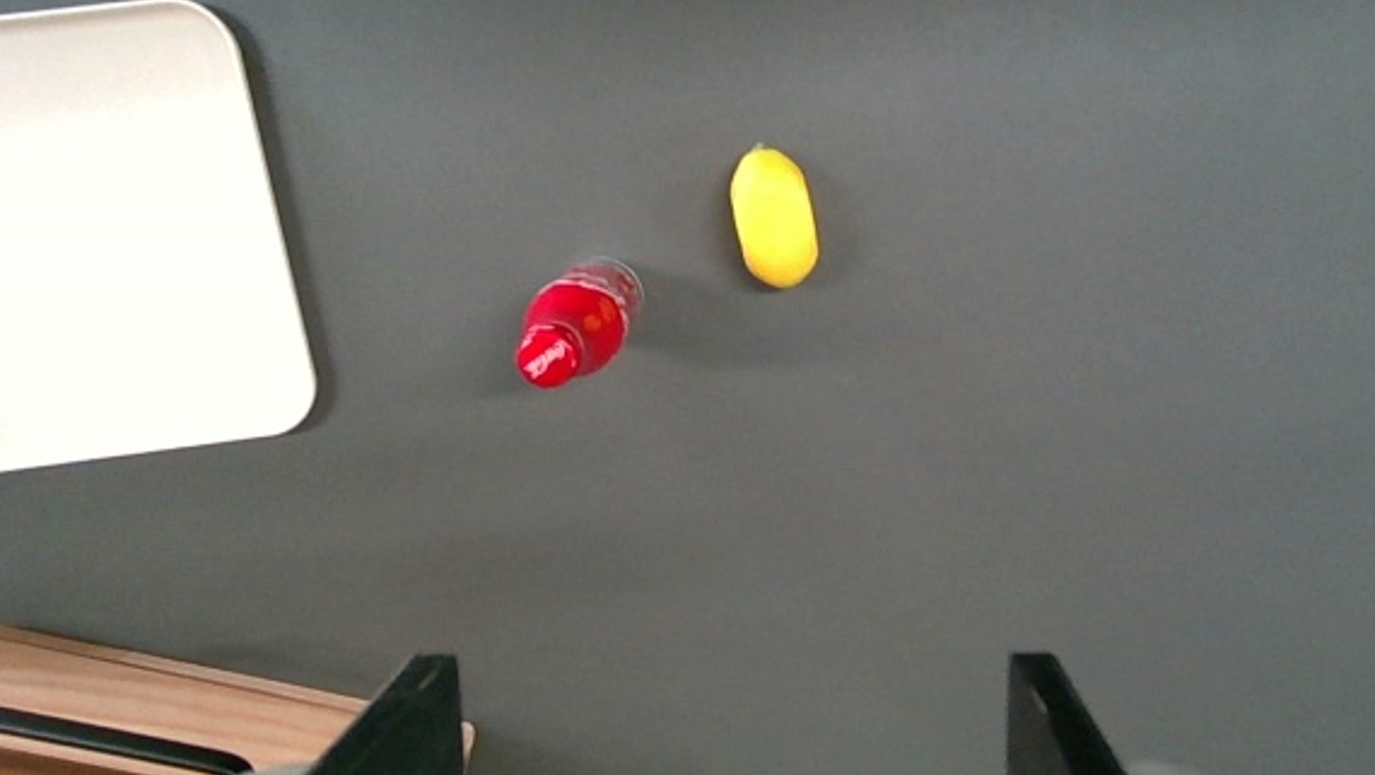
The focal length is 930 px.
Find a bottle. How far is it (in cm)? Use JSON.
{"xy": [582, 315], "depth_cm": 47.5}
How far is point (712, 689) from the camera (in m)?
0.656
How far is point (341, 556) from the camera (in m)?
0.614
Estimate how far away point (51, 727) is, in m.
0.520
